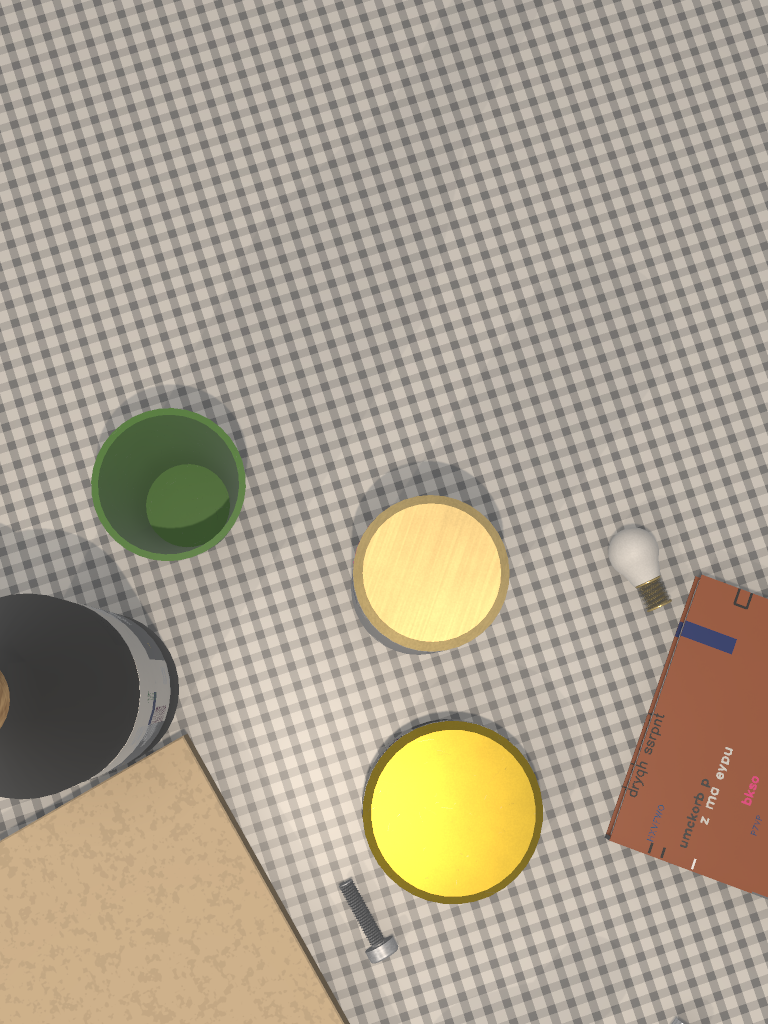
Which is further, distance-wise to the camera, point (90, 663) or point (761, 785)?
point (761, 785)

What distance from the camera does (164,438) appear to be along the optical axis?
2.366 ft

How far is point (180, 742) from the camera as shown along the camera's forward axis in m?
0.738

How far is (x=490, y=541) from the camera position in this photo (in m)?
0.653

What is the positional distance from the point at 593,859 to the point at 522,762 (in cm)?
7.1

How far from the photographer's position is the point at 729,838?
75.0 centimetres

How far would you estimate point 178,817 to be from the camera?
28.91 inches

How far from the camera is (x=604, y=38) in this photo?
80.4 cm

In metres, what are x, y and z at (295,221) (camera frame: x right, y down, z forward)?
(-0.045, -0.147, 0.790)

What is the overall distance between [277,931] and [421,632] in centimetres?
18.0

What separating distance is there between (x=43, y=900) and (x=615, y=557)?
1.039 ft

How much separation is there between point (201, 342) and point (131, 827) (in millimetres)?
240

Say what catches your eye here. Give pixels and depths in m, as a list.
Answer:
- bolt [368,925]: 0.745 m
- cup [168,484]: 0.770 m

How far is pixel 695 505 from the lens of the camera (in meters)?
0.781

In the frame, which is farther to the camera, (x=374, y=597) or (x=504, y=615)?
(x=504, y=615)

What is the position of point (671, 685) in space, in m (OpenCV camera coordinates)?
(0.140, 0.084, 0.757)

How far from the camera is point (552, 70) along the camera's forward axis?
0.802 metres

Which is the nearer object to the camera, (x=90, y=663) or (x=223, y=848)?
(x=90, y=663)
